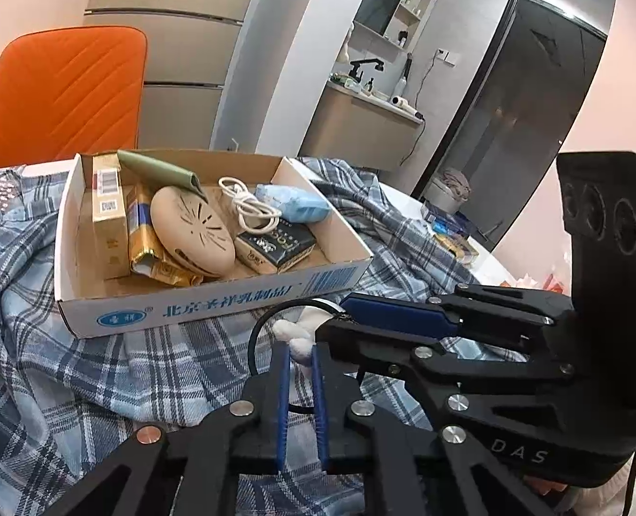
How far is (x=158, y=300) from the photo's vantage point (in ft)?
0.494

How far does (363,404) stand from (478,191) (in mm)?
3597

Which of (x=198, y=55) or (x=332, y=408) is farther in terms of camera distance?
(x=198, y=55)

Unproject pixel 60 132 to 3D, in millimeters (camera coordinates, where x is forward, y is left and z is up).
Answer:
(352, 457, 240)

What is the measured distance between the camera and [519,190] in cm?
267.5

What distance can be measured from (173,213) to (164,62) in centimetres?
85.1

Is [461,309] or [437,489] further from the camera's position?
[461,309]

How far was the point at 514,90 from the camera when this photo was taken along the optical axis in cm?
237.5

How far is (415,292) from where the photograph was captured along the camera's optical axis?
307 mm

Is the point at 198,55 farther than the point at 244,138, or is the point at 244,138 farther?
the point at 244,138

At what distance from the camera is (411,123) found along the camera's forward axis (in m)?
1.645

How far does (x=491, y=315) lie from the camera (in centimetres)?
12.9

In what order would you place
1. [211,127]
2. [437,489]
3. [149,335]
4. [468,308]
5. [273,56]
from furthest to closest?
1. [273,56]
2. [211,127]
3. [149,335]
4. [468,308]
5. [437,489]

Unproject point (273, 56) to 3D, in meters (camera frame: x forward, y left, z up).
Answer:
(1.042, 0.169, 0.851)

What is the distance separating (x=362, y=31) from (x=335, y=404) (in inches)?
78.64

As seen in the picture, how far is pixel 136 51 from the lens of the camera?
0.353 meters

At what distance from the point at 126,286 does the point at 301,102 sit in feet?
3.984

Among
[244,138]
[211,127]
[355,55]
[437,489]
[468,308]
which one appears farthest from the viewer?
[355,55]

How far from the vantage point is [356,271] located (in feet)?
0.832

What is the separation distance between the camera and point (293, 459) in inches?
5.59

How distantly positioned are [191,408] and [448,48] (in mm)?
2300

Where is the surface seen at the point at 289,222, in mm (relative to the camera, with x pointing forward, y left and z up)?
(280, 26, 34)

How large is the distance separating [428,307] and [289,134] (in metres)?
1.282
